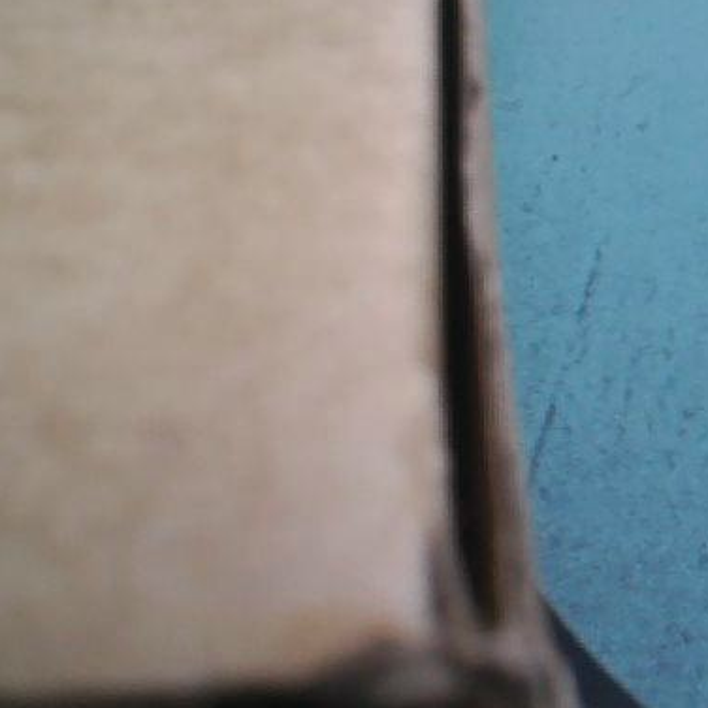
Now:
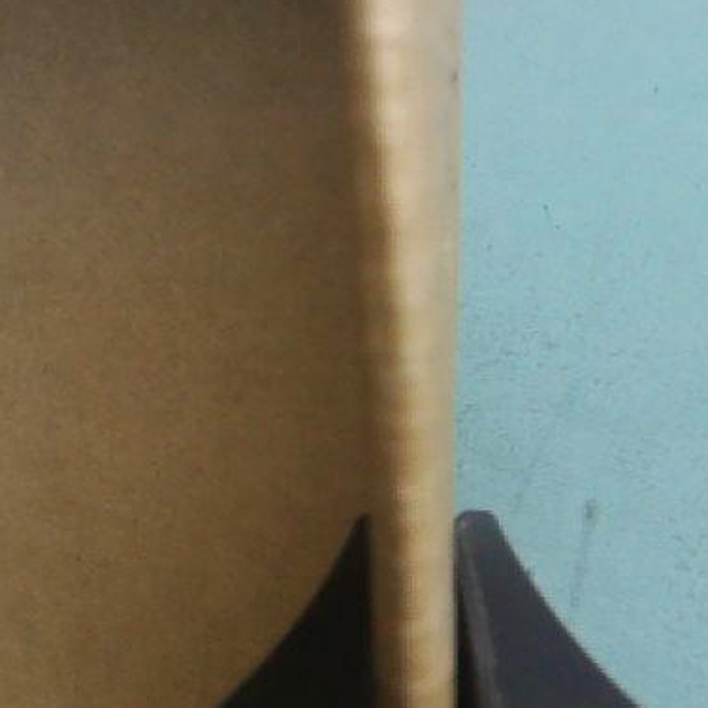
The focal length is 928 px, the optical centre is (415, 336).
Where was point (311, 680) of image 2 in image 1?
on the gripper
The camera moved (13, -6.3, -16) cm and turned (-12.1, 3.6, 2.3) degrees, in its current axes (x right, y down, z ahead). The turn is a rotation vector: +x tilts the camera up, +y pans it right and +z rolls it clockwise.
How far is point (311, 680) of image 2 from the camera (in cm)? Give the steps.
Same point in image 1: it moves with the camera, so can't triangulate
Depth ≈ 8.0 cm
